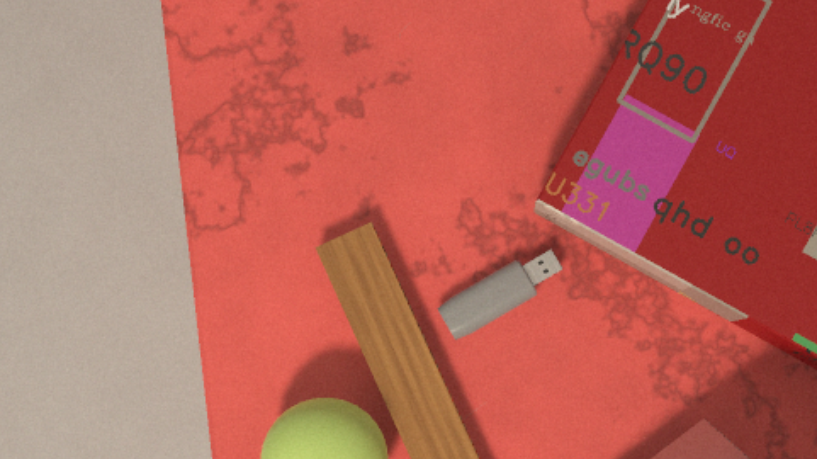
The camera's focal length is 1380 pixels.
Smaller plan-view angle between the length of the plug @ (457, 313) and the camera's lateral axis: 30 degrees
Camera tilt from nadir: 7 degrees
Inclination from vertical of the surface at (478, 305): 90 degrees
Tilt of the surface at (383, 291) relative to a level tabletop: 0 degrees
